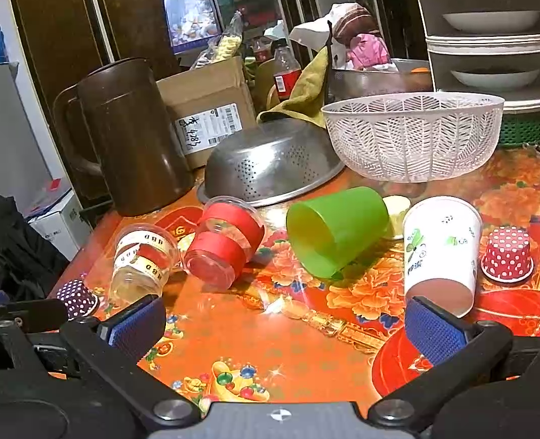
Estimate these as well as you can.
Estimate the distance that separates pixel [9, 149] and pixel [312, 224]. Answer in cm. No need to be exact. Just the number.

155

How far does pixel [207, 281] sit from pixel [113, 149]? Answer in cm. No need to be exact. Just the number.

34

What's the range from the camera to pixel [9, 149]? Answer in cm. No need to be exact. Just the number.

132

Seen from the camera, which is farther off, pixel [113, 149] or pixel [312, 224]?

pixel [113, 149]

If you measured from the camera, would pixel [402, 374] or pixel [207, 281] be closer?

pixel [402, 374]

